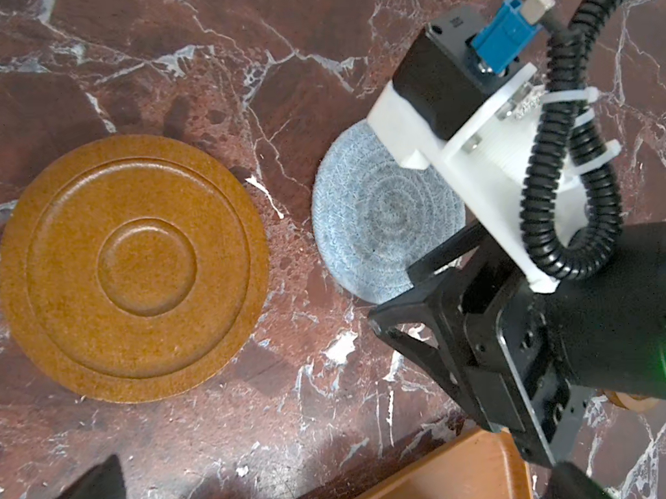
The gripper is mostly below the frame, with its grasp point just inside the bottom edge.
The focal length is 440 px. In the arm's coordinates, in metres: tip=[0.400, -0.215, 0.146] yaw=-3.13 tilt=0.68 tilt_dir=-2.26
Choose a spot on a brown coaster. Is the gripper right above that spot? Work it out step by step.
Brown coaster: at (133, 266)
Where the gripper would land: (205, 366)
Error right in the image ≈ -0.031 m
Error up in the image ≈ 0.043 m
Image right, in the arm's axes = (cos(yaw), sin(yaw)) = (cos(-3.13), sin(-3.13)) = (-1.000, -0.012)
Image up, in the arm's axes = (-sin(yaw), cos(yaw)) = (0.012, -1.000)
Move = error right × image right + error up × image up = -0.031 × (-1.000, -0.012) + 0.043 × (0.012, -1.000) = (0.032, -0.043) m
New position = tip + move = (0.400, -0.215) + (0.032, -0.043) = (0.432, -0.258) m
Length of the move = √(0.032² + (-0.043)²) = 0.054 m
Lined up (within 0.02 m)? 0.054 ≥ 0.02, so no
